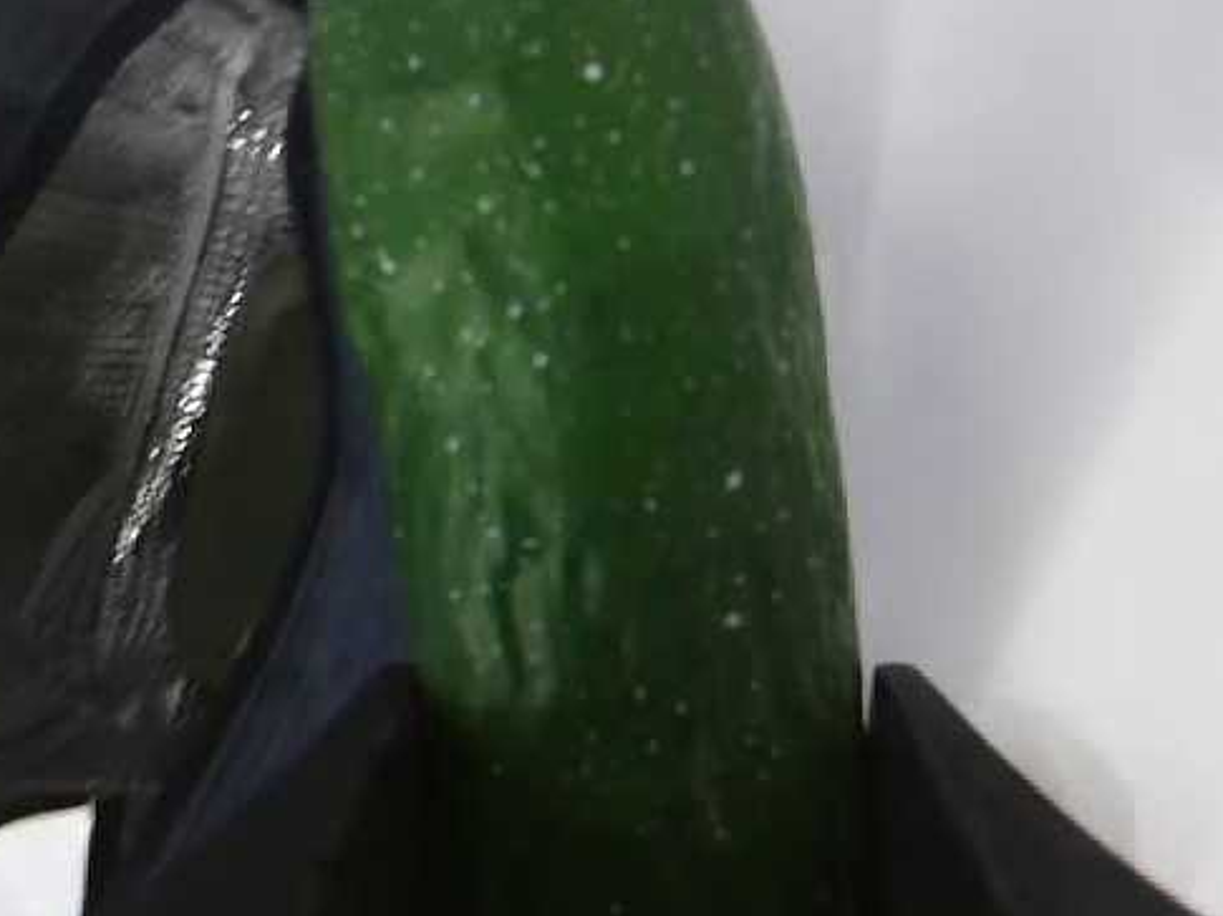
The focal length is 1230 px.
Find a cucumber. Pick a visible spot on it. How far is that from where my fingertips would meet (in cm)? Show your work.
Where the fingertips would meet: pixel (643, 751), depth: about 12.1 cm
Cucumber: pixel (581, 291), depth: about 9.6 cm
Ahead = object depth - fingertip depth = 9.6 - 12.1 = -2.5 cm
Right of the fingertips: about -0.5 cm
Down from the fingertips: about -4.1 cm
Distance = sqrt(ahead^2 + right^2 + down^2) = sqrt((-2.5)^2 + (-0.5)^2 + (-4.1)^2) = 4.8 cm
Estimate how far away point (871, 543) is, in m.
0.38
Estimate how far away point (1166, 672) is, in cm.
34.7
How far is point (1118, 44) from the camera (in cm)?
36.4
